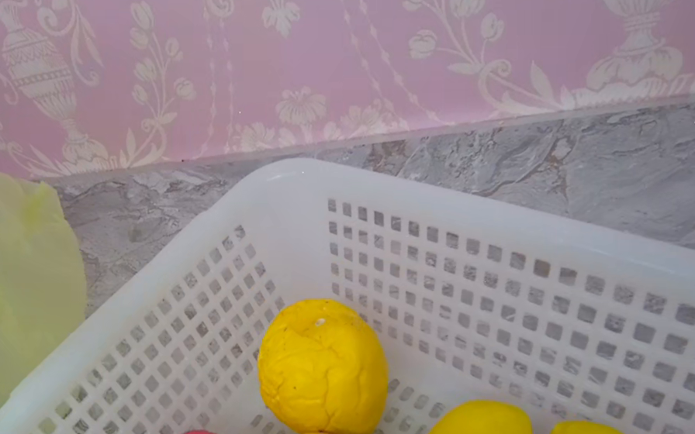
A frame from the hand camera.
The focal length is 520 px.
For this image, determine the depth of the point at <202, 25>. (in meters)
0.496

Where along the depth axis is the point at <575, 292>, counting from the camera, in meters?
0.254

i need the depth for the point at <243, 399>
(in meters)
0.322

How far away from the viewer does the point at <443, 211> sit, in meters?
0.280

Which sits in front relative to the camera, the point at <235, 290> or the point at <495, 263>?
point at <495, 263>

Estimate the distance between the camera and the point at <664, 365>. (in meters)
0.255

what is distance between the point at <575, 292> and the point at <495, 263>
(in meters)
0.036

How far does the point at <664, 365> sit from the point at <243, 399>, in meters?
0.219

